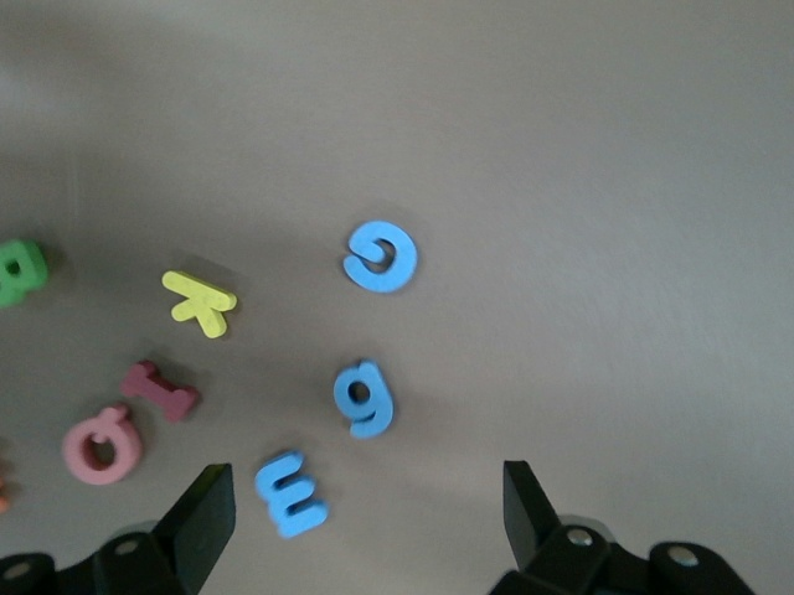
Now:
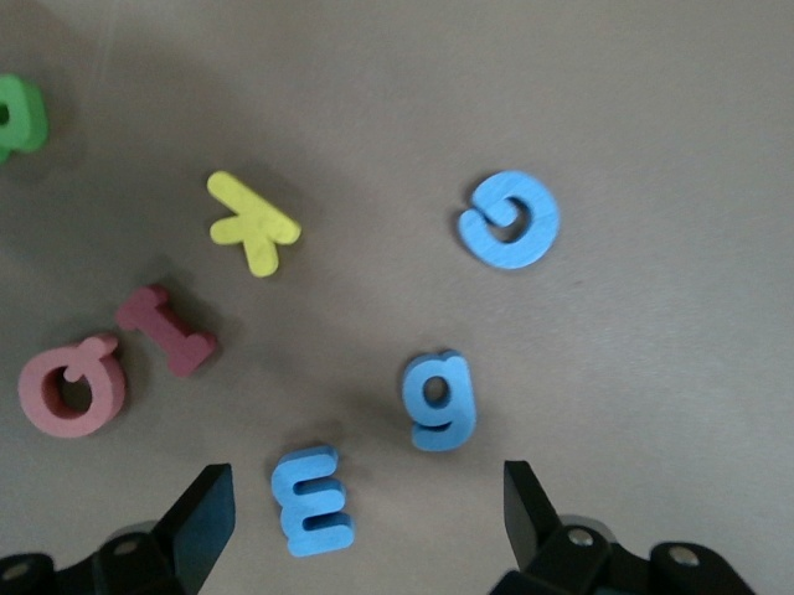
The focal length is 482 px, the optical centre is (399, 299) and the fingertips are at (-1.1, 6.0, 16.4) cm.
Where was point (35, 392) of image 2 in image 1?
[75, 455]
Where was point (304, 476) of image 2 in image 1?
[279, 475]
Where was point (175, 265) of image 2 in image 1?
[155, 343]
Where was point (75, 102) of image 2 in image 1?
[61, 245]
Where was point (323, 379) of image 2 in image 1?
[278, 402]
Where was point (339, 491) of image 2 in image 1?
[308, 481]
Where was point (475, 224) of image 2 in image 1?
[356, 265]
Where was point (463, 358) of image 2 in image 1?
[372, 364]
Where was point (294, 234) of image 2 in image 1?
[230, 303]
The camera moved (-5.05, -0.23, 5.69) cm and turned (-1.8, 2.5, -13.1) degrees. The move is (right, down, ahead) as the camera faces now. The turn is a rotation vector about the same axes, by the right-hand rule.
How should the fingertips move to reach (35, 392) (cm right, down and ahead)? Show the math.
In image 1: (75, 455)
Lens distortion: small
Without the rotation = (75, 455) rotated by (1.8, -2.5, 13.1) degrees = (20, 362)
Disparity in y = 362 - 392 = -30 px
Pixels from centre = 362 - 299 = 63 px
Depth = (focal length * move down - pixels from centre * move ahead) / disparity = (482 * (-0.23) - 63 * 5.69) / (-30) = (-110.86 - 358.47) / (-30) = -469.33 / (-30) = 15.6 cm
Right of the camera ~ -12.0 cm
Down from the camera ~ 3.1 cm
From the fingertips = (right, down, depth) - fingertips = (-12.0, 3.1, 15.6) - (-1.1, 6.0, 16.4) = (-10.9, -2.9, -0.8) cm
Between the fingers? no
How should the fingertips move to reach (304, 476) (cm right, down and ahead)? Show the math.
In image 1: (279, 475)
Lens distortion: small
Without the rotation = (279, 475) rotated by (1.8, -2.5, 13.1) degrees = (223, 426)
Disparity in x = 223 - 304 = -81 px
Pixels from centre = 223 - 399 = -176 px
Depth = (focal length * move right - pixels from centre * move ahead) / disparity = (482 * (-5.05) - (-176) * 5.69) / (-81) = (-2434.1 - (-1001.44)) / (-81) = -1432.66 / (-81) = 17.7 cm
Right of the camera = (x - centre x) * depth / focal length = (304 - 399) * 17.7 / 482 = -3.5 cm
Down from the camera = (y - centre y) * depth / focal length = (476 - 299) * 17.7 / 482 = 6.5 cm
From the fingertips = (right, down, depth) - fingertips = (-3.5, 6.5, 17.7) - (-1.1, 6.0, 16.4) = (-2.4, 0.5, 1.3) cm
Between the fingers? maybe
